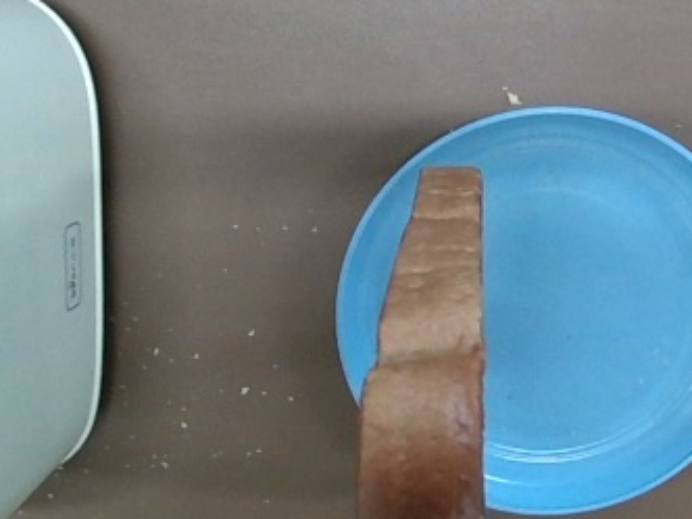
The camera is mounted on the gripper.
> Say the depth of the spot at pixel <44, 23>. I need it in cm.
It's roughly 35.2 centimetres from the lens.
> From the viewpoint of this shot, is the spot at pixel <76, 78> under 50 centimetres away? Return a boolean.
True
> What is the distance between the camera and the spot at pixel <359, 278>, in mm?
378 millimetres from the camera.
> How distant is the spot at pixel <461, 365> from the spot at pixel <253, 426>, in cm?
30.3 centimetres or so.
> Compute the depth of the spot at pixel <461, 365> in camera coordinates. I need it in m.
It's 0.135 metres away.
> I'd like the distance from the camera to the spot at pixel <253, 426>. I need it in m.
I'd estimate 0.424 metres.
